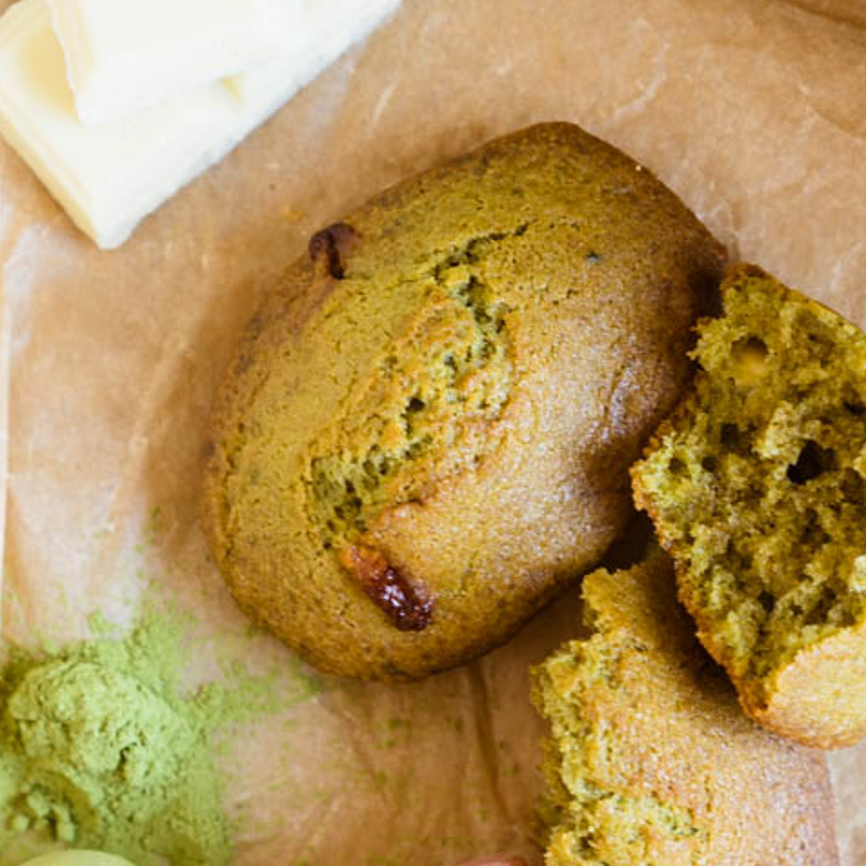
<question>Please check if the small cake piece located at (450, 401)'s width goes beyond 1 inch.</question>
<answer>yes</answer>
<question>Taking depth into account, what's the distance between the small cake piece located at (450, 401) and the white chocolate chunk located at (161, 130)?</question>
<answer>From the small cake piece located at (450, 401) to the white chocolate chunk located at (161, 130) it is 2.2 inches.</answer>
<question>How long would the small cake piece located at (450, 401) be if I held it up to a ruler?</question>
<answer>The longest measurement of the small cake piece located at (450, 401) is around 2.9 inches.</answer>
